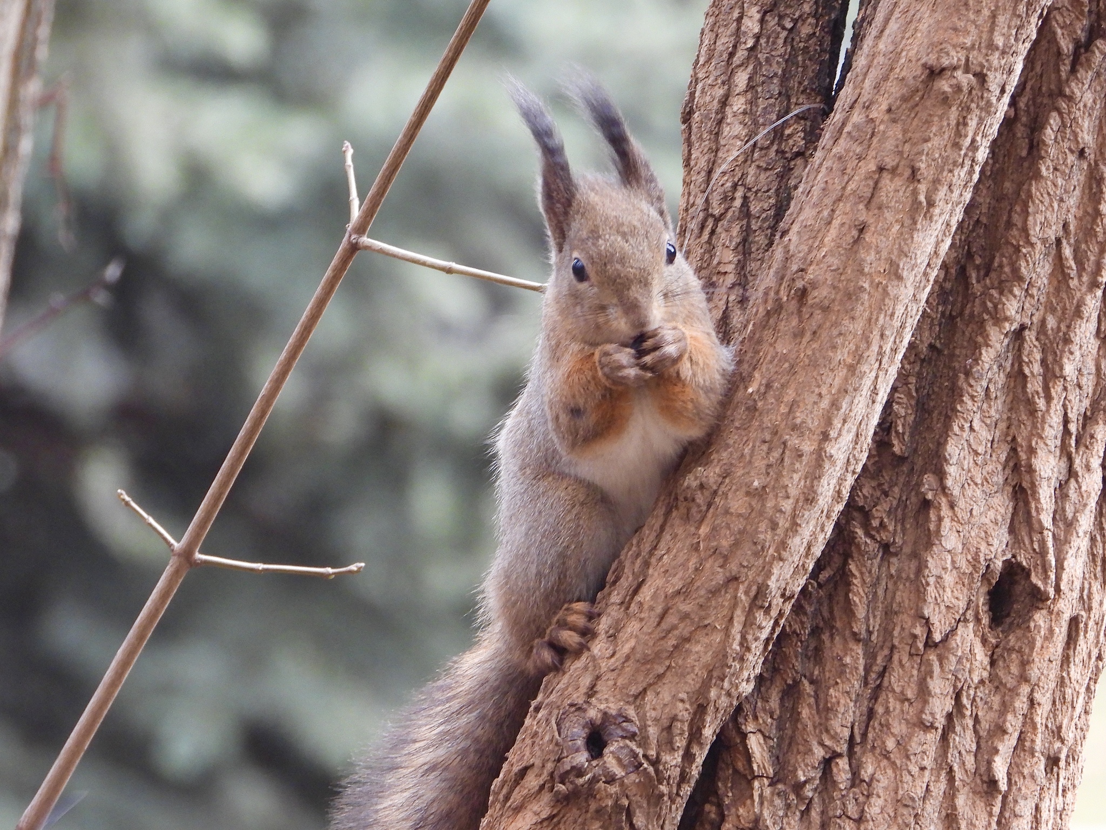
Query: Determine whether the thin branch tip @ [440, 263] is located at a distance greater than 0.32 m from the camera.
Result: Yep
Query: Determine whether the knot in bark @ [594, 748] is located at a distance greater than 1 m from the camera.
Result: Nope
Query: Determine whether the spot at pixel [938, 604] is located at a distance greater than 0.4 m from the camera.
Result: Yep
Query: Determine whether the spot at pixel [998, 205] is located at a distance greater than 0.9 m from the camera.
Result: Nope
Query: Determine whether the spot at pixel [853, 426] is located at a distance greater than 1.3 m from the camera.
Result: Nope
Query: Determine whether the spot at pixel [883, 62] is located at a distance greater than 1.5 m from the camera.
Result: Nope
